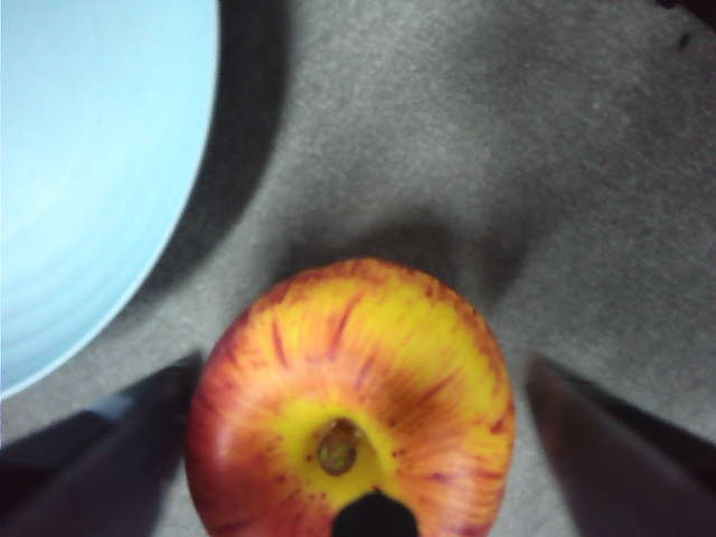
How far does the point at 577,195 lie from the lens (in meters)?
0.15

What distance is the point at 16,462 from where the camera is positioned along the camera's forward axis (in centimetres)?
7.6

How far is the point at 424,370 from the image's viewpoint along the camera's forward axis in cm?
8.9

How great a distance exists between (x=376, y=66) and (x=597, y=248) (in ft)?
0.27

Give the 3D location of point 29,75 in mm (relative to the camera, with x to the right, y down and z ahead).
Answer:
(-93, -53, 139)

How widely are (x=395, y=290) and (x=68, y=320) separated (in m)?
0.10

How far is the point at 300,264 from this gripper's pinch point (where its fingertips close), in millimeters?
37

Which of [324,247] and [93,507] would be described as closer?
[93,507]

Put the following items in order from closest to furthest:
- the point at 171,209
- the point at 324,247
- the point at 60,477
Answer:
1. the point at 60,477
2. the point at 171,209
3. the point at 324,247

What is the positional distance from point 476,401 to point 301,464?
0.04 m

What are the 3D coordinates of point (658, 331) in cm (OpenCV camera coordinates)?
(8.9, 2.0, 15.4)

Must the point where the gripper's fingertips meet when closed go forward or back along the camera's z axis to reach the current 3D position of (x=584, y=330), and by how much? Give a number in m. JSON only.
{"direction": "forward", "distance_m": 0.020}

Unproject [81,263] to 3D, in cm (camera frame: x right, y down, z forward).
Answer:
(-8.2, -0.1, 14.5)

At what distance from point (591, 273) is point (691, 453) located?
0.07 metres

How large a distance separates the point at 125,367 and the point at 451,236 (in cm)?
10.8

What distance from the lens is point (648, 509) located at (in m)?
0.09

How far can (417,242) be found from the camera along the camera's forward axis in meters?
0.15

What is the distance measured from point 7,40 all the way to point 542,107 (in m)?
0.15

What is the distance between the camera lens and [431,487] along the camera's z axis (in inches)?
3.55

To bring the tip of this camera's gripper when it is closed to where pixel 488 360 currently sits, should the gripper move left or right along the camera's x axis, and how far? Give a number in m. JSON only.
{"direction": "right", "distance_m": 0.023}

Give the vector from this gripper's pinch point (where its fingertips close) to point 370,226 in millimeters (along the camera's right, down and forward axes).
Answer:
(1, -38, 15)

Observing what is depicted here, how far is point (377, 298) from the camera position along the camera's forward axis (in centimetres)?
9.5

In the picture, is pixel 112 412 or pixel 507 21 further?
pixel 507 21

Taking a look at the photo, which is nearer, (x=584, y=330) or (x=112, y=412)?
(x=112, y=412)

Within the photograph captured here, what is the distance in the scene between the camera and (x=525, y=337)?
0.507 feet

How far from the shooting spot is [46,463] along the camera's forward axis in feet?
0.25

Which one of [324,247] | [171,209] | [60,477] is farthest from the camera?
[324,247]
